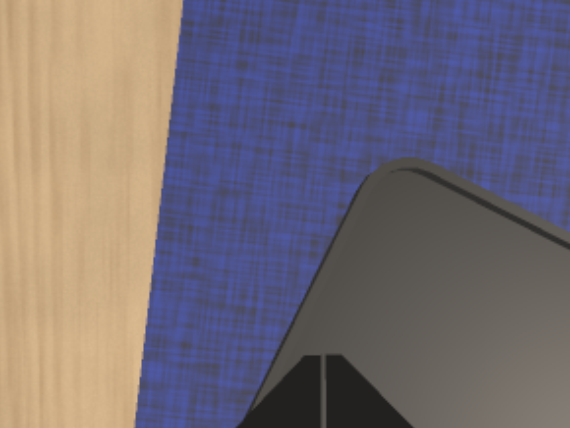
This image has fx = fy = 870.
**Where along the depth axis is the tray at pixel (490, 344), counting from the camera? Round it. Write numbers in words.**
twenty-four centimetres

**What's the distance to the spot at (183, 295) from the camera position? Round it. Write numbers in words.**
twenty-four centimetres

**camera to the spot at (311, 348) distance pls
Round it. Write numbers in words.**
twenty-four centimetres

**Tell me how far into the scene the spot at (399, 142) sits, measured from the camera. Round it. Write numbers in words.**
twenty-five centimetres

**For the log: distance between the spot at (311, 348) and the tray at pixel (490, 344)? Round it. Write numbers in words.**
five centimetres

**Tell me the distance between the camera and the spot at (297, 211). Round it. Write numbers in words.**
twenty-five centimetres

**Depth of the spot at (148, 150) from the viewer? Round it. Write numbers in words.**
twenty-five centimetres

